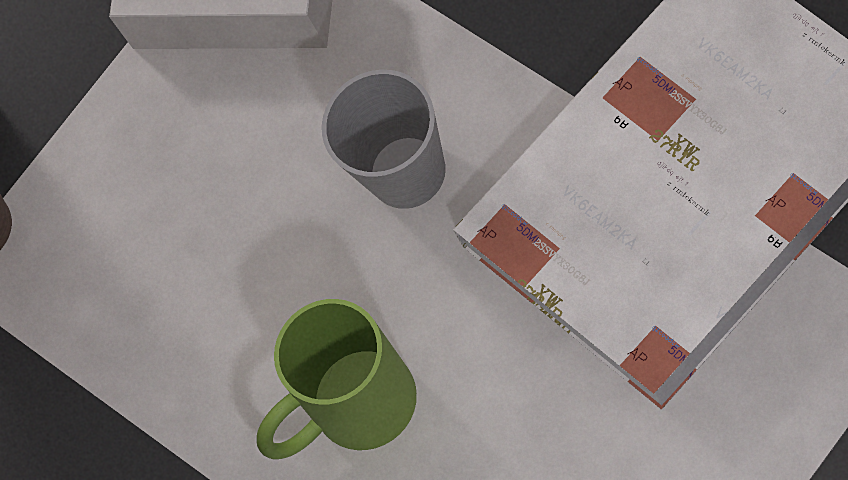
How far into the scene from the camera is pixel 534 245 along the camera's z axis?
1837 millimetres

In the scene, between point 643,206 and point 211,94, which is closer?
point 643,206

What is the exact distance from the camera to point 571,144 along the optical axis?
6.089 feet

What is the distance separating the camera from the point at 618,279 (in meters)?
1.82

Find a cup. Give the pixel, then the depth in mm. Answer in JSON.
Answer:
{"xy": [386, 137], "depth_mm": 1908}

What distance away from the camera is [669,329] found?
1798 millimetres

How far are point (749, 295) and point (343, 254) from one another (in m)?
0.27

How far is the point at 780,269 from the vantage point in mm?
1824

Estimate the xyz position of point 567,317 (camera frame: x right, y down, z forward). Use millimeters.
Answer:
(87, 47, 1815)

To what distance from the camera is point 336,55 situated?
195.0 centimetres

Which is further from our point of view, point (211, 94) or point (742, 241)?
point (211, 94)

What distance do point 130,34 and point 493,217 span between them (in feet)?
0.94

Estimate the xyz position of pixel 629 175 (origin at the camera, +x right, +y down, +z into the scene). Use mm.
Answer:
(127, -40, 1840)

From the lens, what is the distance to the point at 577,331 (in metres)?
1.81

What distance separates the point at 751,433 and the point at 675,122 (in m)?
0.20

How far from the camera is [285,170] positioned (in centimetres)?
192.9
